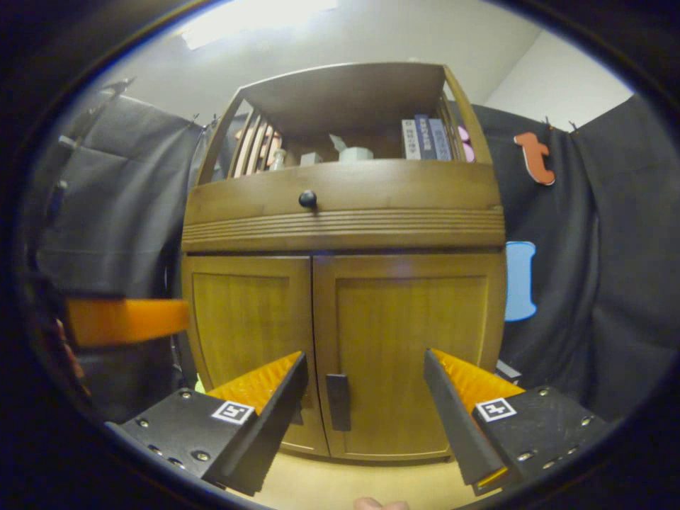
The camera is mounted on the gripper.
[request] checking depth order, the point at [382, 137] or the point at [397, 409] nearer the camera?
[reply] It looks like the point at [397, 409] is nearer.
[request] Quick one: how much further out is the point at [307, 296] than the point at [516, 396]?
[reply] It's 24.2 cm farther away.
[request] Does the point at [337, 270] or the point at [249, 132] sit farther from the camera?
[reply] That would be the point at [249, 132].
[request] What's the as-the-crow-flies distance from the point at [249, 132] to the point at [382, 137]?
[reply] Around 44.7 cm.
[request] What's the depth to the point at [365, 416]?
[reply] The camera is 27.7 cm from the point at [365, 416].
